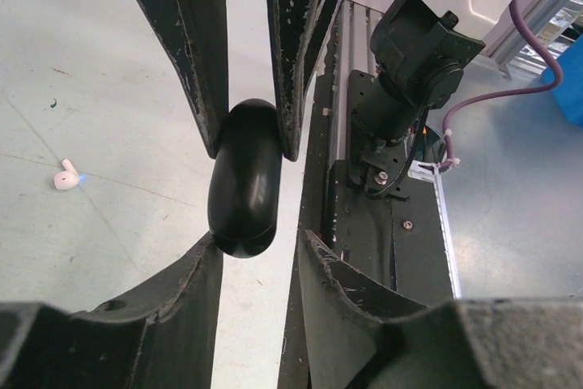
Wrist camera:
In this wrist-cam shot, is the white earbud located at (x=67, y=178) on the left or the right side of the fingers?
left
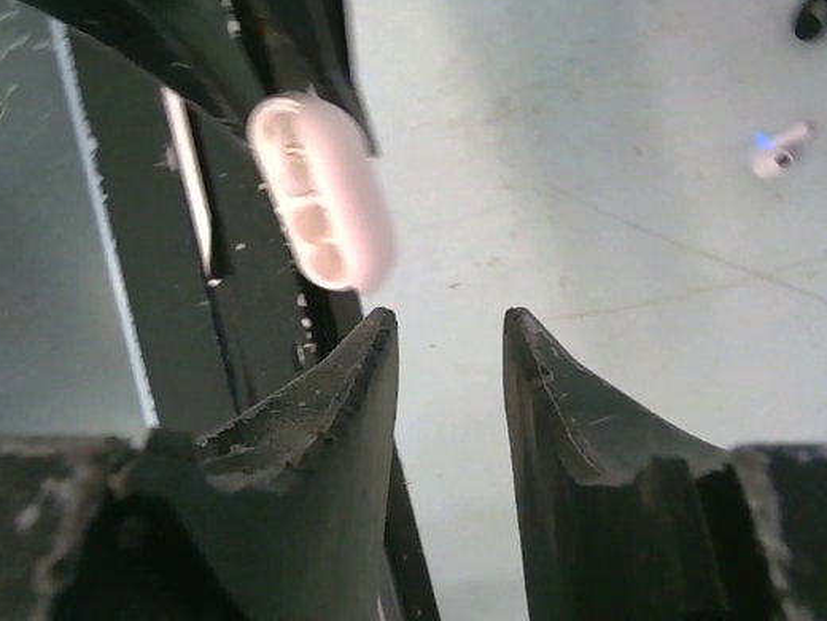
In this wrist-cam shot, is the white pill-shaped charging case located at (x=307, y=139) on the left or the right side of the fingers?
left
